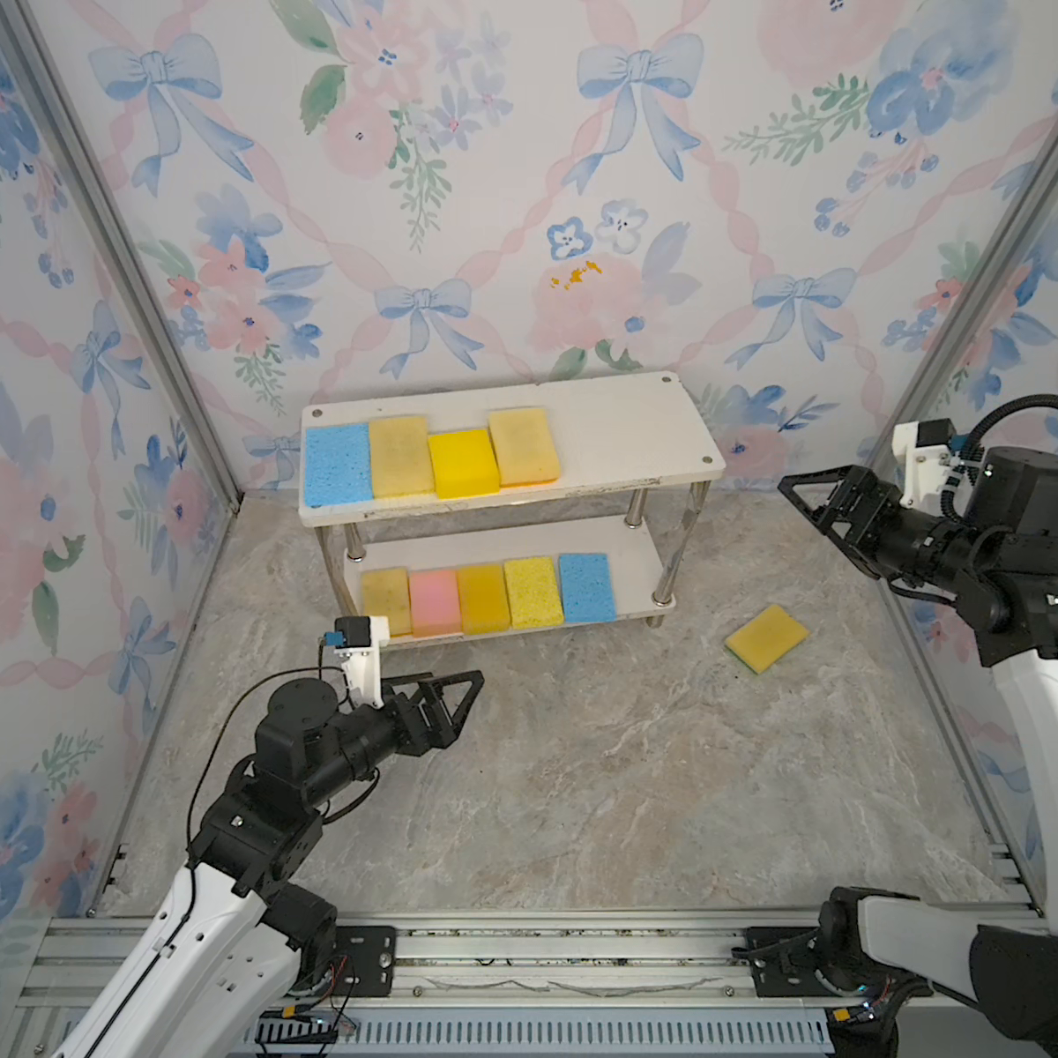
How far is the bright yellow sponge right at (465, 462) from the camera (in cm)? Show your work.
Opposite edges: (433, 467), (497, 458)
Real size: about 7.4 cm
Apparent size = sqrt((497 - 433)^2 + (467 - 458)^2) = 65 px
Focal length: about 660 px
Distance from the camera = focal length * real size / apparent size = 660 * 7.4 / 65 = 75.1 cm
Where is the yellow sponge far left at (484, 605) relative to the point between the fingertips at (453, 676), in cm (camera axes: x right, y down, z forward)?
2.4, -6.2, 24.9
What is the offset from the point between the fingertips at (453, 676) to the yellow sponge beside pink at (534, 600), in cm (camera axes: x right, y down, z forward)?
9.9, -6.8, 26.5
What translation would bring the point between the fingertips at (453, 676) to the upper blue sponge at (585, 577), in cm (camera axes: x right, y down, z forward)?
17.9, -10.2, 29.4
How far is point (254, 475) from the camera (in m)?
1.233
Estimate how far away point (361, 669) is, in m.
0.648
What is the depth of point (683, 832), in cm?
85.3
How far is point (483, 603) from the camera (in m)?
0.975
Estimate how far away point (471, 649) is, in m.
1.028
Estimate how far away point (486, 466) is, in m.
0.747
